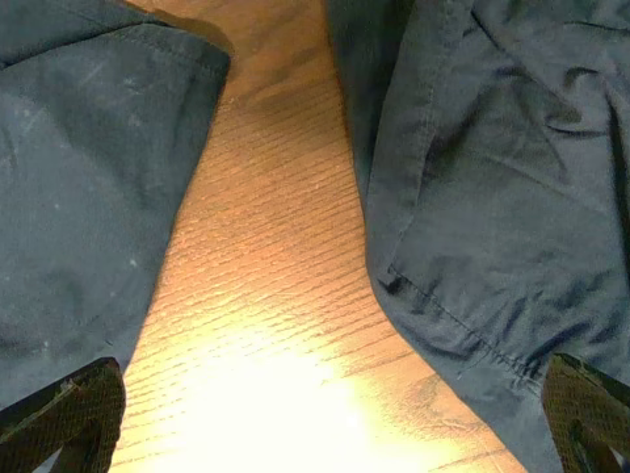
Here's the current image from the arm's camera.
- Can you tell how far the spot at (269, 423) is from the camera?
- About 24.3 cm.
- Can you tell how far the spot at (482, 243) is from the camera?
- About 22.8 cm.
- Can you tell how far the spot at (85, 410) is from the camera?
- About 8.2 cm.
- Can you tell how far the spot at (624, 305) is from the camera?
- About 21.7 cm.
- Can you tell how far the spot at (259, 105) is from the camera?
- About 23.6 cm.
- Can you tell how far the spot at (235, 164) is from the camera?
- About 23.7 cm.
